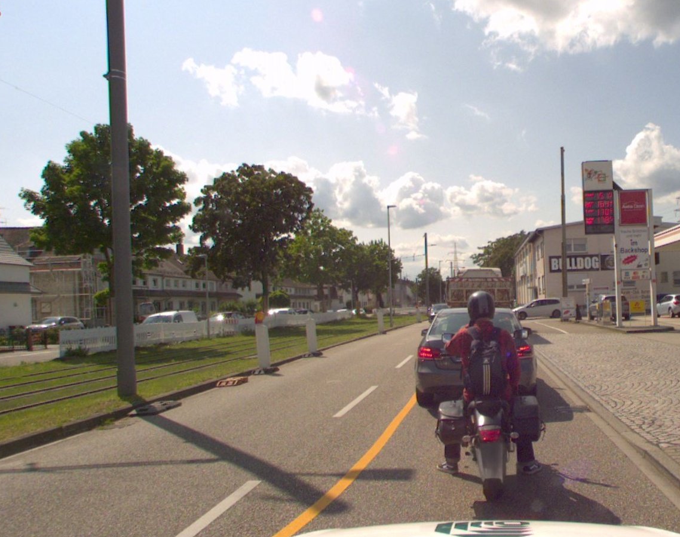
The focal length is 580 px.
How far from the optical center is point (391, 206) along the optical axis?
42.3 metres

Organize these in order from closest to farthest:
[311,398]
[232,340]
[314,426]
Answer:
[314,426] < [311,398] < [232,340]

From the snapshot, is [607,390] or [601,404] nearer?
[601,404]

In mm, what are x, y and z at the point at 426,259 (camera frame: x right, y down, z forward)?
(10892, -1131, 69820)

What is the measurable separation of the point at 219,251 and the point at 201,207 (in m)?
3.52

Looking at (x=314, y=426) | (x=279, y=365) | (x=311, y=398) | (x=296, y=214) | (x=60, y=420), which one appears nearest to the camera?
(x=314, y=426)

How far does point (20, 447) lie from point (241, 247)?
108 feet

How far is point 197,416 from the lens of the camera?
9418mm

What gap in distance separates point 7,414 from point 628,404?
979cm

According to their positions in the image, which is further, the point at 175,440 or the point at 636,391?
the point at 636,391

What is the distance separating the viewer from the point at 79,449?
25.3 ft

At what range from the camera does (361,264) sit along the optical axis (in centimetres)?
7392

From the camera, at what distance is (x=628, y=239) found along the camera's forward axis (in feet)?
76.9

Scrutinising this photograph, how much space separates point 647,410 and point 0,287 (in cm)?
4774

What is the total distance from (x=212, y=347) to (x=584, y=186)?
1806 cm

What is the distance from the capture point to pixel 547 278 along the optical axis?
46.8 m

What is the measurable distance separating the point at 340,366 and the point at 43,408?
6.46m

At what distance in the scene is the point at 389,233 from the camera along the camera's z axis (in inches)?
1674

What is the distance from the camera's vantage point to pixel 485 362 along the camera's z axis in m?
4.48

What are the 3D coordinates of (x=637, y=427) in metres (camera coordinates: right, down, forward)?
(3.41, 1.80, 6.01)

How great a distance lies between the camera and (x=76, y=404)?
36.9 ft

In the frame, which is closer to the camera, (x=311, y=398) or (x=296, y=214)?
(x=311, y=398)

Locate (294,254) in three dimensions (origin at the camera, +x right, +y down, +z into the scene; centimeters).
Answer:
(-311, -105, 4823)
